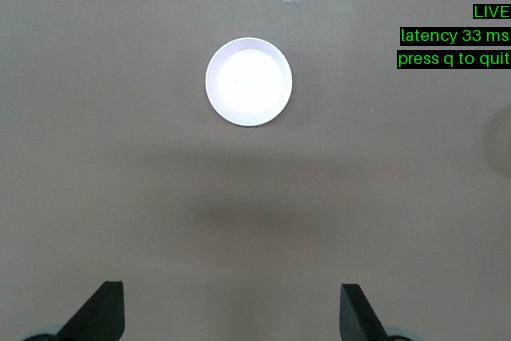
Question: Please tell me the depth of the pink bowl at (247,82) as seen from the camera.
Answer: 54.0 centimetres.

